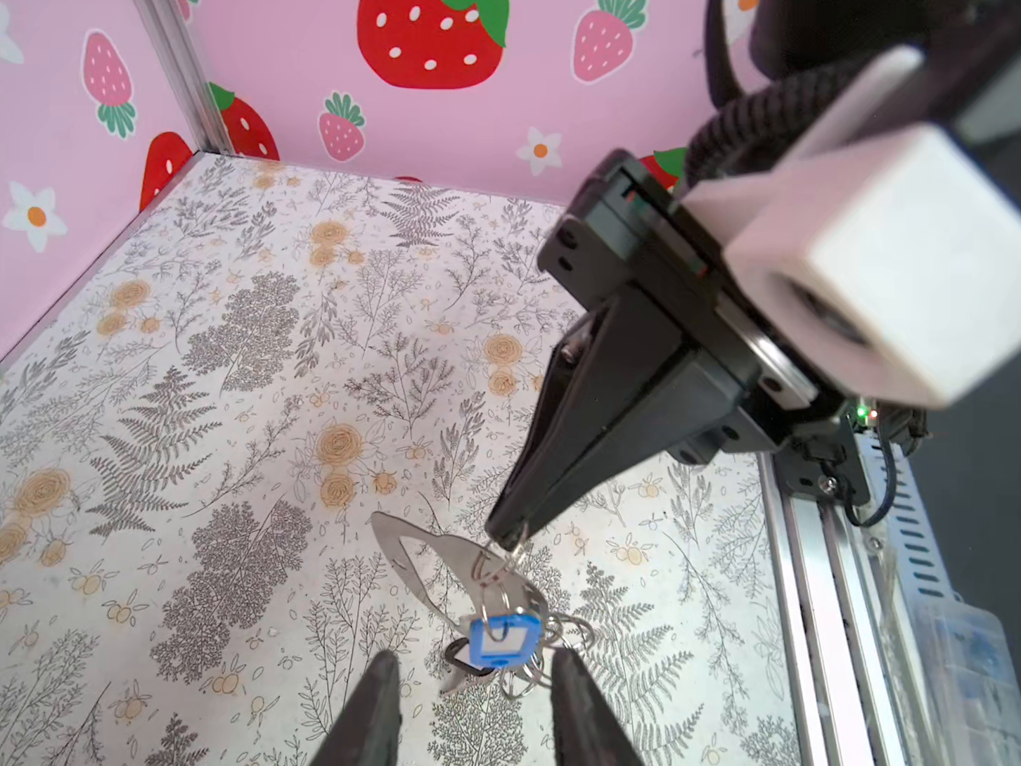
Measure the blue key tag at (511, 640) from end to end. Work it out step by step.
Actual size ≈ 2.2 cm
Edges: (470, 640), (538, 640)
Size in pixels = 538 - 470 = 68 px
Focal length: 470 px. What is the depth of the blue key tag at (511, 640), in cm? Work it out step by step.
Depth = focal length × actual size / size in pixels = 470 × 2.2 / 68 = 15.2 cm
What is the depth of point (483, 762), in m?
0.300
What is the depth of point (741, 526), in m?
0.390
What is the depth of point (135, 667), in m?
0.322
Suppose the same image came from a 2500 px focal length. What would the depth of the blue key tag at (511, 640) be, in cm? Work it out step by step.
Depth = focal length × actual size / size in pixels = 2500 × 2.2 / 68 = 80.9 cm
